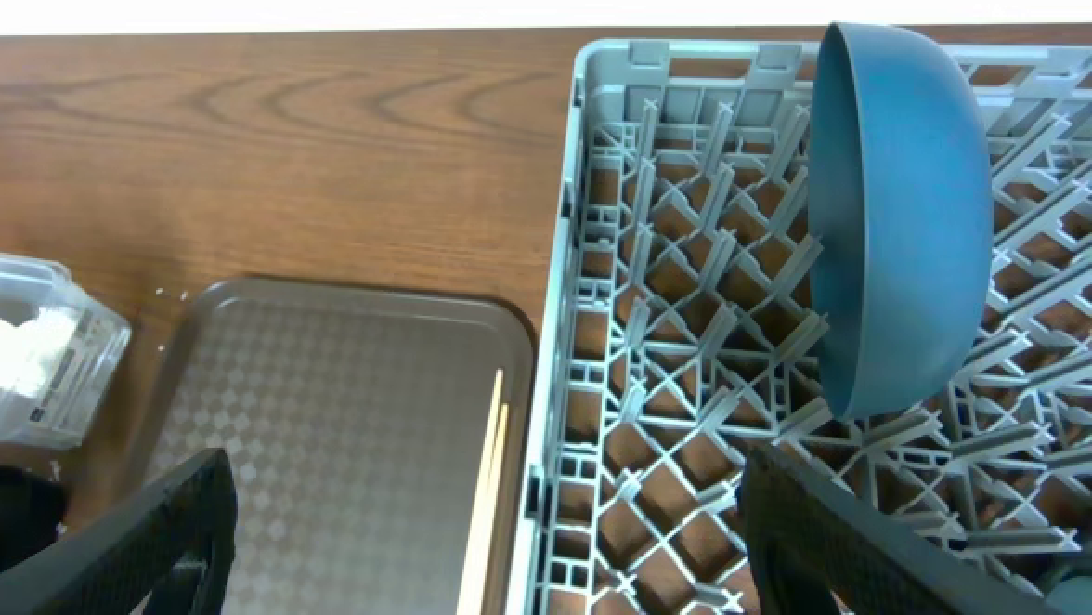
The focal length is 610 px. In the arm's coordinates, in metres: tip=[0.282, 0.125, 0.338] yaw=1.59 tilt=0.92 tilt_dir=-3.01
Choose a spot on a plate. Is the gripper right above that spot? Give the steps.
Plate: pixel (897, 209)
Spot straight below the gripper: (566, 570)
Offset right in the picture ≈ 0.136 m
Offset up in the picture ≈ 0.113 m
Picture right, in the arm's axes = (cos(yaw), sin(yaw)) = (cos(1.59), sin(1.59)) = (-0.019, 1.000)
Picture up, in the arm's axes = (-sin(yaw), cos(yaw)) = (-1.000, -0.019)
Move = offset right × picture right + offset up × picture up = 0.136 × (-0.019, 1.000) + 0.113 × (-1.000, -0.019) = (-0.116, 0.134) m
Goal = tip + move = (0.282, 0.125) + (-0.116, 0.134) = (0.166, 0.259) m
Length of the move = √((-0.116)² + 0.134²) = 0.177 m
Lined up (within 0.02 m)? 0.177 ≥ 0.02, so no
